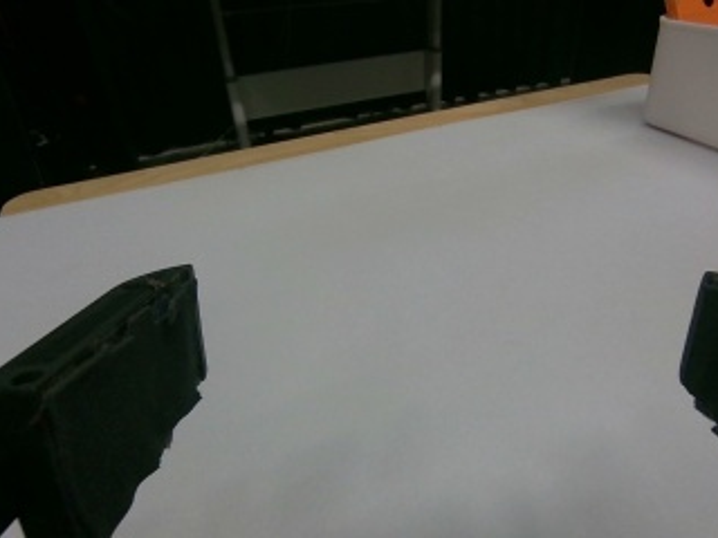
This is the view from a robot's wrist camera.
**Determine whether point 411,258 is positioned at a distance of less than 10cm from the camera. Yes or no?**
no

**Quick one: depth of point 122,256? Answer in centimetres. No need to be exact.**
about 33cm

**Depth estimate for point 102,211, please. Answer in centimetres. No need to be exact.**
about 38cm

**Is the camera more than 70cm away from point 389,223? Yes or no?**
no

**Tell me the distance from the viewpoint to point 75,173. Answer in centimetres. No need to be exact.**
about 164cm

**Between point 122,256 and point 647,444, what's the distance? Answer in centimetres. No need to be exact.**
about 31cm

